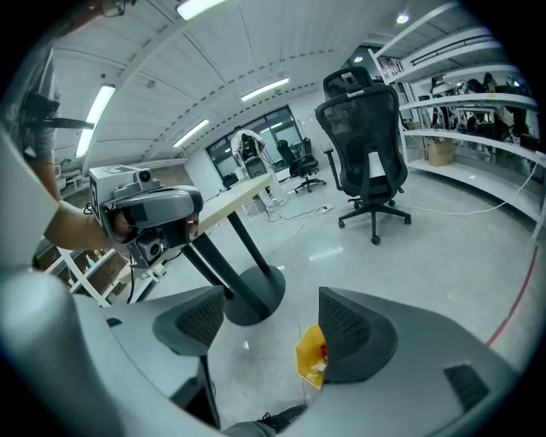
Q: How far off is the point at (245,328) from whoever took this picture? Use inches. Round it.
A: 30
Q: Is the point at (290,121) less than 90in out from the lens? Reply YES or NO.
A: NO
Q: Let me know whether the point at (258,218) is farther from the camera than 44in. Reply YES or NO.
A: YES
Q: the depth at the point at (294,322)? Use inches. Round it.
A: 27
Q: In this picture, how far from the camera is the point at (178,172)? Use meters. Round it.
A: 4.25
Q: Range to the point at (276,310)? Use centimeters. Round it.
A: 79
